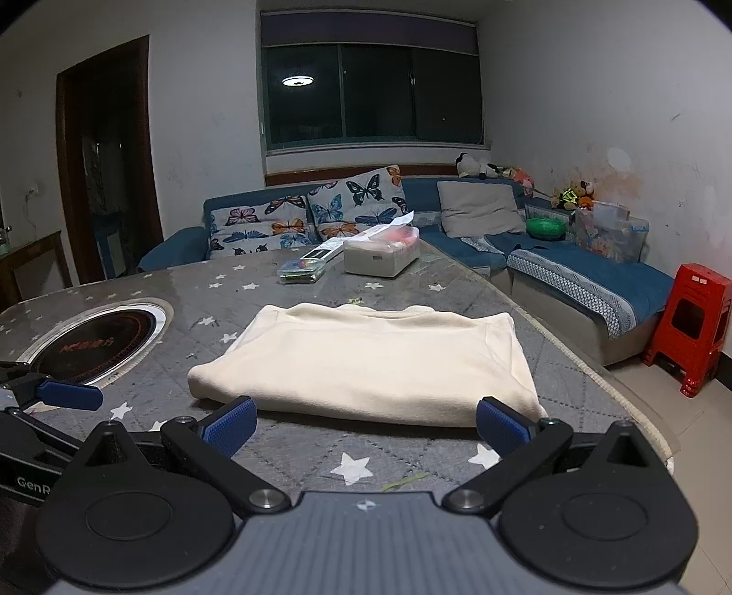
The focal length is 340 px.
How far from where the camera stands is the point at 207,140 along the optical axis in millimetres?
1862

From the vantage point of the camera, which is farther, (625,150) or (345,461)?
(625,150)

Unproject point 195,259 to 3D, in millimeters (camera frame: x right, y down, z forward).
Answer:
(-906, -305, 1637)

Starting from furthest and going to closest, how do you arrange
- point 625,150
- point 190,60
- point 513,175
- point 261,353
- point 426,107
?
point 426,107
point 513,175
point 190,60
point 625,150
point 261,353

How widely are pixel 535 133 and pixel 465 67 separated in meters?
1.112

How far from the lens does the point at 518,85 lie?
2171mm

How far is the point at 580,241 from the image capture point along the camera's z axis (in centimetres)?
169.7

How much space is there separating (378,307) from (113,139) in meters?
4.301

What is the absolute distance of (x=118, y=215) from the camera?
2.931 m

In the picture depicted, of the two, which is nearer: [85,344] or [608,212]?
[85,344]

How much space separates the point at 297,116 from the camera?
2507 millimetres

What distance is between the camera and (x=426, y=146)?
2650mm

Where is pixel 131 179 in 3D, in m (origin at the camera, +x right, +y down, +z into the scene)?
(-2.711, -1.591, 3.013)

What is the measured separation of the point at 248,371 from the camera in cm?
25.7

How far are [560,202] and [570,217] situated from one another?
0.713 ft

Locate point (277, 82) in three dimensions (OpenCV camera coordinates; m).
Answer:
(-0.746, -1.994, 2.323)

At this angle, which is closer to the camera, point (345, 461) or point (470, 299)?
point (345, 461)

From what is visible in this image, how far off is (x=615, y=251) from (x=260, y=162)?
2.252 meters

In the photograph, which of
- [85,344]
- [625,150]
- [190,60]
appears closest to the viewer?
[85,344]

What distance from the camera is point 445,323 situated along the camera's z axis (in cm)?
32.7

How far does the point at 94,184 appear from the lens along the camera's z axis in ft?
9.034

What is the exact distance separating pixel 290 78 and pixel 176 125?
3.732 feet

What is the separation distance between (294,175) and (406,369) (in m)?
2.335
